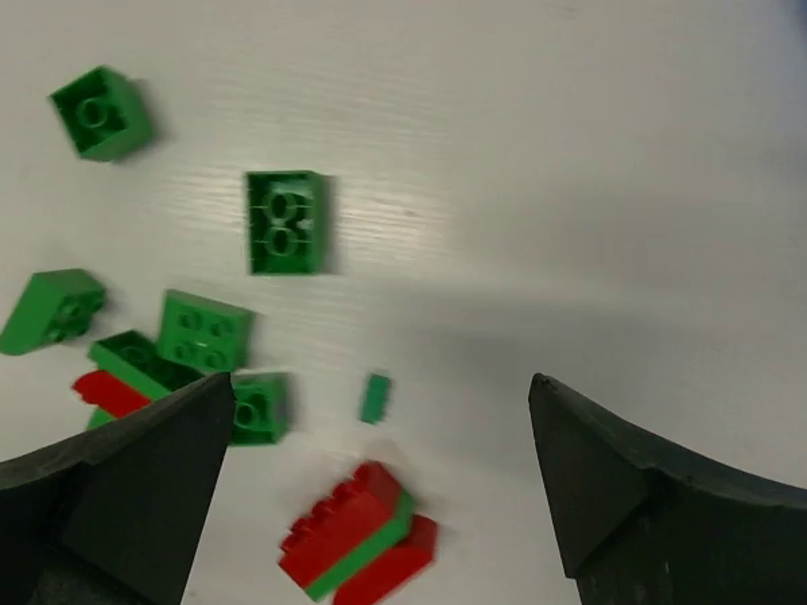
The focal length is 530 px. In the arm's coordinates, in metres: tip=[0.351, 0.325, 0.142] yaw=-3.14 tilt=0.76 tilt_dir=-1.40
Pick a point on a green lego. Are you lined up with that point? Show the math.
Green lego: pixel (99, 107)
Going straight down, the gripper lands at: (426, 330)
Error right in the picture ≈ -0.154 m
Error up in the picture ≈ 0.106 m
Picture right, in the arm's axes = (cos(yaw), sin(yaw)) = (cos(-3.14), sin(-3.14)) = (-1.000, -0.002)
Picture up, in the arm's axes = (-sin(yaw), cos(yaw)) = (0.002, -1.000)
Move = error right × picture right + error up × picture up = -0.154 × (-1.000, -0.002) + 0.106 × (0.002, -1.000) = (0.154, -0.106) m
Goal = tip + move = (0.351, 0.325) + (0.154, -0.106) = (0.505, 0.219) m
Length of the move = √(0.154² + (-0.106)²) = 0.187 m
Lined up (within 0.02 m)? 0.187 ≥ 0.02, so no
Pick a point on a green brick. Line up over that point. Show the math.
Green brick: pixel (287, 201)
Going straight down, the gripper lands at: (426, 330)
Error right in the picture ≈ -0.064 m
Error up in the picture ≈ 0.062 m
Picture right, in the arm's axes = (cos(yaw), sin(yaw)) = (cos(-3.14), sin(-3.14)) = (-1.000, -0.002)
Picture up, in the arm's axes = (-sin(yaw), cos(yaw)) = (0.002, -1.000)
Move = error right × picture right + error up × picture up = -0.064 × (-1.000, -0.002) + 0.062 × (0.002, -1.000) = (0.064, -0.062) m
Goal = tip + move = (0.351, 0.325) + (0.064, -0.062) = (0.415, 0.263) m
Length of the move = √(0.064² + (-0.062)²) = 0.089 m
Lined up before moving (within 0.02 m)? 0.089 ≥ 0.02, so no
